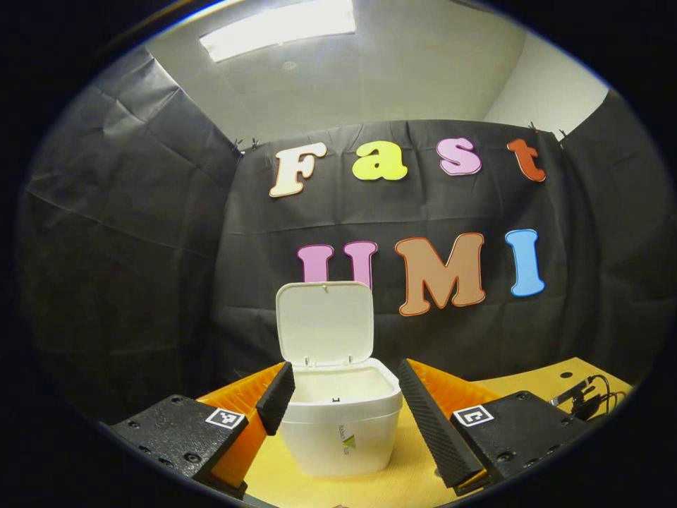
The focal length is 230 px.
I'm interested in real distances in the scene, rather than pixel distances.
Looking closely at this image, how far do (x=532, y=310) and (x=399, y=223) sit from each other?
2.198 feet

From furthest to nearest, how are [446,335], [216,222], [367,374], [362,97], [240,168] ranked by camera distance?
[362,97]
[240,168]
[216,222]
[446,335]
[367,374]

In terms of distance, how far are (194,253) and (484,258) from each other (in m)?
1.09

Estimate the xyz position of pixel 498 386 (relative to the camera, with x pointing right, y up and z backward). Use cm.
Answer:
(56.7, -54.4, -50.4)

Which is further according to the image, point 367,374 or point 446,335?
point 446,335

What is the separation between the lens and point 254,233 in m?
0.94

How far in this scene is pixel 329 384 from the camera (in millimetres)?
390

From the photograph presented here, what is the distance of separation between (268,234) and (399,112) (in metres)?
1.89

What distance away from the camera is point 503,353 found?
60.8 centimetres

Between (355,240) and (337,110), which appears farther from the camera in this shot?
(337,110)

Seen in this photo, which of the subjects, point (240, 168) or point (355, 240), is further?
point (240, 168)

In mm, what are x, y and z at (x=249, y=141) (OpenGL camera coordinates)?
(-534, 759, -1098)

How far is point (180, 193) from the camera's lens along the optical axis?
63.1 cm

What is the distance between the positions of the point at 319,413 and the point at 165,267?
2.182ft

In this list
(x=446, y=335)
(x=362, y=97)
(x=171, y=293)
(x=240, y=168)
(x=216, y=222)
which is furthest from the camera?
(x=362, y=97)

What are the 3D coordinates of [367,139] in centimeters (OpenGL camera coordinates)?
(13.2, 61.0, -91.2)

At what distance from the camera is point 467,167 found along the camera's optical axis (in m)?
0.74

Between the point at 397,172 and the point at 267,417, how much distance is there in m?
0.93

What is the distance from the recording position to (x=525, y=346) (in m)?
0.58

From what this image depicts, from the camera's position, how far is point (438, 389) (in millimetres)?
91

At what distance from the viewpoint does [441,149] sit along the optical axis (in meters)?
0.79

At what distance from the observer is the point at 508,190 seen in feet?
2.18

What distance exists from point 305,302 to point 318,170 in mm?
739
